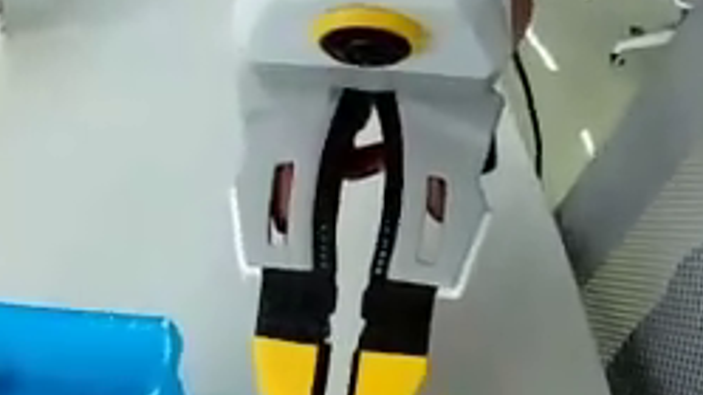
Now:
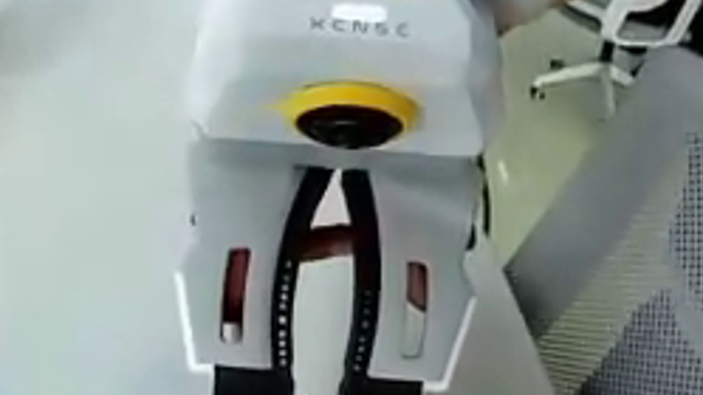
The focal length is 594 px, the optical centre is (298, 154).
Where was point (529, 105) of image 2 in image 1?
[607, 68]
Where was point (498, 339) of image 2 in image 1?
[541, 279]
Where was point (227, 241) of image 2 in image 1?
[273, 156]
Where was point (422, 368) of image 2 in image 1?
[437, 274]
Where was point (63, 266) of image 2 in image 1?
[130, 198]
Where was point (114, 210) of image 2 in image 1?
[181, 147]
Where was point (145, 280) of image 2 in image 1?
[206, 211]
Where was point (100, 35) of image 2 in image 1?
out of view
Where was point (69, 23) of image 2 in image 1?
out of view
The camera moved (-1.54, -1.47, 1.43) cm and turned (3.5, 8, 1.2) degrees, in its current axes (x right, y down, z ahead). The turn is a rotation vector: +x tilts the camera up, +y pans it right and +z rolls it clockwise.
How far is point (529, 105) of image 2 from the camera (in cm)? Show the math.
Match in image 1: (607, 68)
Lens distortion: too large to triangulate
Depth ≈ 207.4 cm
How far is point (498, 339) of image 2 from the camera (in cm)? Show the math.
Match in image 1: (541, 279)
Lens distortion: too large to triangulate
Depth ≈ 28.6 cm
